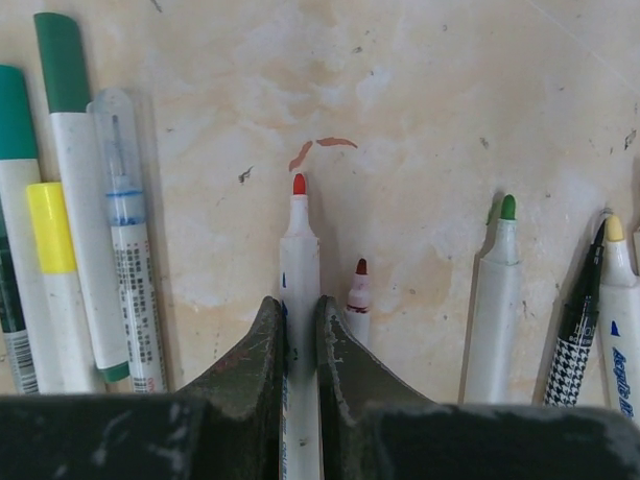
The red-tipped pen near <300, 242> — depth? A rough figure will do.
0.14 m.
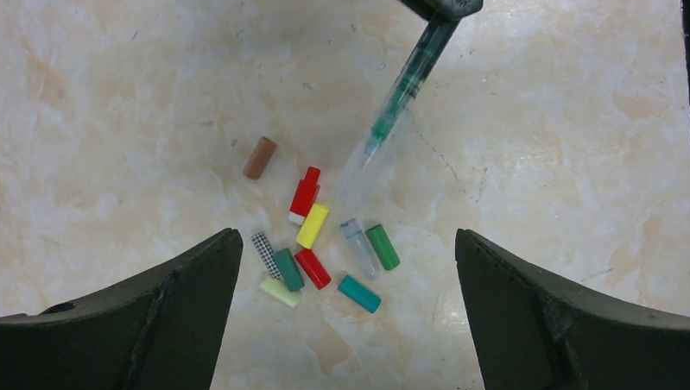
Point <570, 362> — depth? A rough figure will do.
0.07 m.
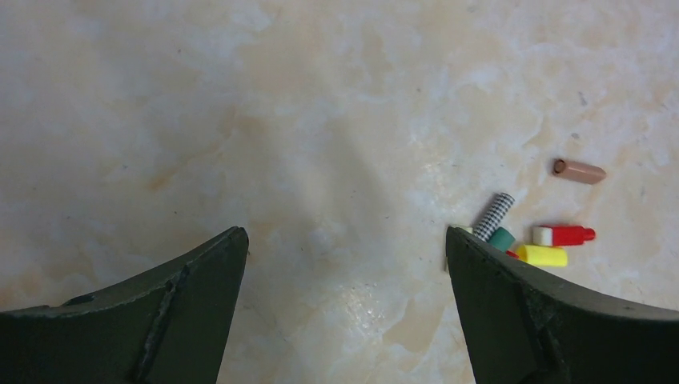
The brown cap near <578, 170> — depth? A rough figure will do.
0.22 m.
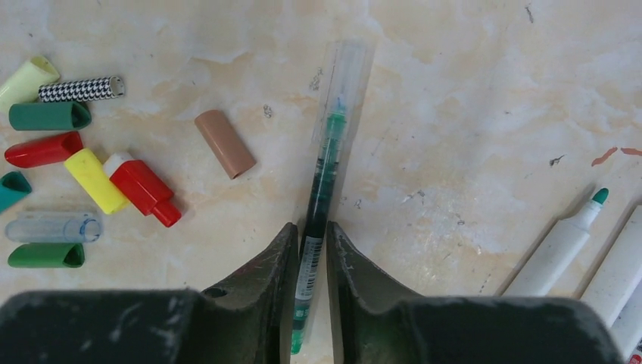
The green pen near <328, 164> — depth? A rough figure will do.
0.14 m.
